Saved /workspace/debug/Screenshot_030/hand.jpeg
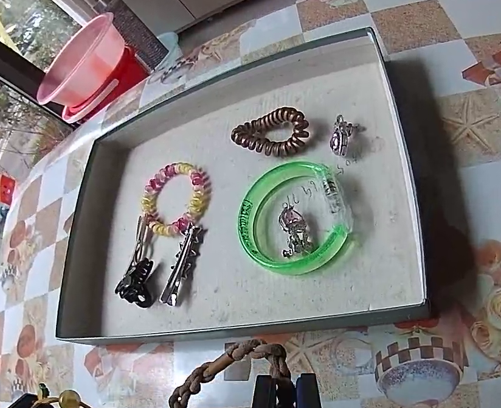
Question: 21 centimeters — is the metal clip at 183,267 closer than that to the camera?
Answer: nope

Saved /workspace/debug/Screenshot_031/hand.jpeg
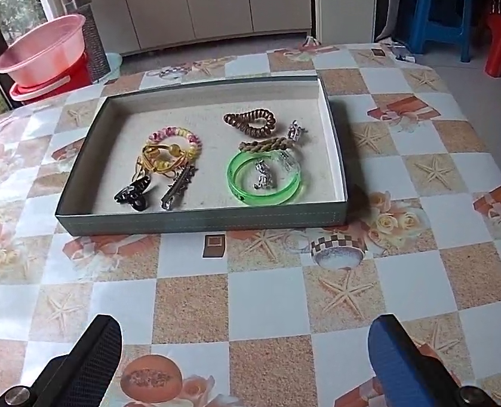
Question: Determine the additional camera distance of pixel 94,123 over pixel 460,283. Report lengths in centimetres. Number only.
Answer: 14.6

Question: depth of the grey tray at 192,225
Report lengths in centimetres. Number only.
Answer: 34.4

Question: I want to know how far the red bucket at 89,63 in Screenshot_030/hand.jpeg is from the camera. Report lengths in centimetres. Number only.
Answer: 105.2

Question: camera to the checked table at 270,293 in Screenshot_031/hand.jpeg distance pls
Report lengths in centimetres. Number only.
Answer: 30.5

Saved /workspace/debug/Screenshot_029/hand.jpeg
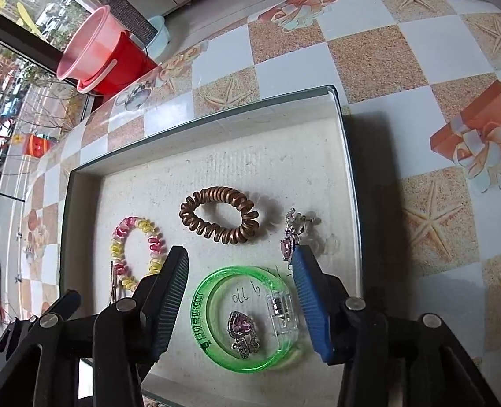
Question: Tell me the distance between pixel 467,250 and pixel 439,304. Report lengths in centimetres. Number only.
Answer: 3.6

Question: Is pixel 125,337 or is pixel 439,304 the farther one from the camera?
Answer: pixel 439,304

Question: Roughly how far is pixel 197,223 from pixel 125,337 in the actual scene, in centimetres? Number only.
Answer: 12.2

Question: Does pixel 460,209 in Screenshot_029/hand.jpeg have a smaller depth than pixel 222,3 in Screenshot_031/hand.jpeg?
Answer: yep

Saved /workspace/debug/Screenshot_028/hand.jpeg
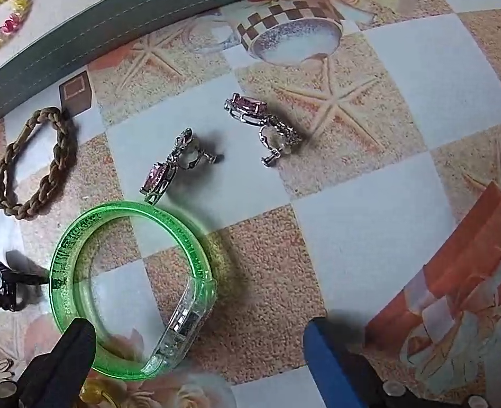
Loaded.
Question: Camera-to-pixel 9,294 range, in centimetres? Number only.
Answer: 12.6

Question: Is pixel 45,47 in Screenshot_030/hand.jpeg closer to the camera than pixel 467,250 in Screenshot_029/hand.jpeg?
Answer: nope

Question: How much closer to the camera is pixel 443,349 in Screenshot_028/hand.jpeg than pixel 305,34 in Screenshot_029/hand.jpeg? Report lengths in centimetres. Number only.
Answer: 8.5

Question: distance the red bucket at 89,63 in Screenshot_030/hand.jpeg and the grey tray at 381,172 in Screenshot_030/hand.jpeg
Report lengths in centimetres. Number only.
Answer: 110.4

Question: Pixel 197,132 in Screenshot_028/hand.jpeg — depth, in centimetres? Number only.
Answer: 13.6

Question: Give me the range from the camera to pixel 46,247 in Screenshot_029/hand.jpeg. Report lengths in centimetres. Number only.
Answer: 33.5

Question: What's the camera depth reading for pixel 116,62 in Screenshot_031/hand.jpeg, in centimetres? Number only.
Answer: 160.7

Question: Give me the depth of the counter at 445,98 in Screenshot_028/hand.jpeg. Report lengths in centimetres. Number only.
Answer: 12.6

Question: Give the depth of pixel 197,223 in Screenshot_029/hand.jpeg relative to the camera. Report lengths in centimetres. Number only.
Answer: 18.6

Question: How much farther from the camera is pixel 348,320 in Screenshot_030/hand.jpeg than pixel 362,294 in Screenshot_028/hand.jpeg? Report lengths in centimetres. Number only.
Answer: 5.8

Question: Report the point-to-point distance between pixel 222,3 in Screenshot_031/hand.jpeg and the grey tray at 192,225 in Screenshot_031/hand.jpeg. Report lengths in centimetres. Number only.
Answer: 154.7

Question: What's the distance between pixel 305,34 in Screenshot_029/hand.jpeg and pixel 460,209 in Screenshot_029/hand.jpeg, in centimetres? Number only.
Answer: 18.3

